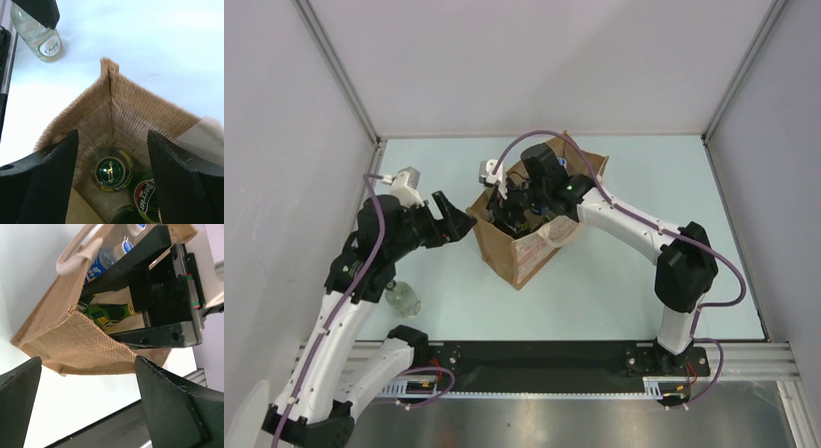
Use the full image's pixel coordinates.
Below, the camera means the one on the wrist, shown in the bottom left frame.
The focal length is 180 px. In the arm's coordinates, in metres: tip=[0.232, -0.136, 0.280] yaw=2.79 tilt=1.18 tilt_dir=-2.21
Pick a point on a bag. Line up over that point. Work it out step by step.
Bag: at (83, 345)
Going straight down, the gripper lands at: (15, 369)
Gap right in the image ≈ 0.042 m
Gap up in the image ≈ 0.025 m
Image right, in the arm's axes = (cos(yaw), sin(yaw)) = (cos(2.79), sin(2.79)) = (-0.939, 0.344)
Image up, in the arm's axes = (-sin(yaw), cos(yaw)) = (-0.344, -0.939)
Move = gap right × image right + gap up × image up = 0.042 × (-0.939, 0.344) + 0.025 × (-0.344, -0.939) = (-0.048, -0.009) m
Goal = tip + move = (0.232, -0.136) + (-0.048, -0.009) = (0.184, -0.145) m
Distance to move = √((-0.048)² + (-0.009)²) = 0.049 m
Lined up before moving (within 0.02 m)? 0.049 ≥ 0.02, so no
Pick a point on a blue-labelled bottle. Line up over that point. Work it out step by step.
Blue-labelled bottle: at (102, 262)
Going straight down, the gripper lands at: (15, 369)
Gap right in the image ≈ 0.102 m
Gap up in the image ≈ 0.187 m
Image right, in the arm's axes = (cos(yaw), sin(yaw)) = (cos(2.79), sin(2.79)) = (-0.939, 0.344)
Image up, in the arm's axes = (-sin(yaw), cos(yaw)) = (-0.344, -0.939)
Move = gap right × image right + gap up × image up = 0.102 × (-0.939, 0.344) + 0.187 × (-0.344, -0.939) = (-0.160, -0.141) m
Goal = tip + move = (0.232, -0.136) + (-0.160, -0.141) = (0.072, -0.277) m
Distance to move = √((-0.160)² + (-0.141)²) = 0.213 m
Lined up before moving (within 0.02 m)? 0.213 ≥ 0.02, so no
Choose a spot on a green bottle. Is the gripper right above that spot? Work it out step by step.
Green bottle: at (110, 312)
Going straight down, the gripper lands at: (15, 369)
Gap right in the image ≈ 0.145 m
Gap up in the image ≈ 0.108 m
Image right, in the arm's axes = (cos(yaw), sin(yaw)) = (cos(2.79), sin(2.79)) = (-0.939, 0.344)
Image up, in the arm's axes = (-sin(yaw), cos(yaw)) = (-0.344, -0.939)
Move = gap right × image right + gap up × image up = 0.145 × (-0.939, 0.344) + 0.108 × (-0.344, -0.939) = (-0.173, -0.052) m
Goal = tip + move = (0.232, -0.136) + (-0.173, -0.052) = (0.059, -0.188) m
Distance to move = √((-0.173)² + (-0.052)²) = 0.181 m
Lined up (within 0.02 m)? 0.181 ≥ 0.02, so no
